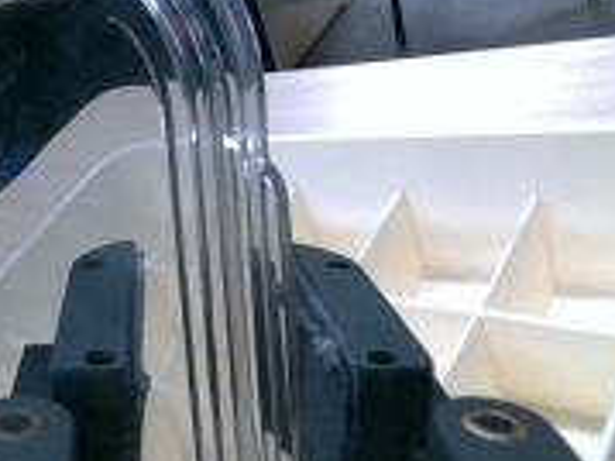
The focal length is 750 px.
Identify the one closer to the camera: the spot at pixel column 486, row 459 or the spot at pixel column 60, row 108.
spot at pixel column 486, row 459

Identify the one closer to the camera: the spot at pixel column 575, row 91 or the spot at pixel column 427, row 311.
spot at pixel column 427, row 311

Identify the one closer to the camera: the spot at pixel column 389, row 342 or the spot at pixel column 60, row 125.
spot at pixel column 389, row 342

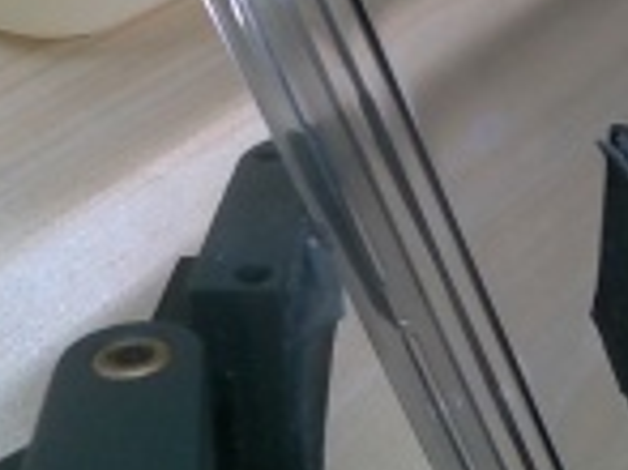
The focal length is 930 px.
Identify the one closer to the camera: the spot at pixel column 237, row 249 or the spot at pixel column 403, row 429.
spot at pixel column 237, row 249

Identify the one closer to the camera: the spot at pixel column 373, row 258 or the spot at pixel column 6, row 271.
spot at pixel column 373, row 258

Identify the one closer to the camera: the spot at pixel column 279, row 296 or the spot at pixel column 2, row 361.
spot at pixel column 279, row 296

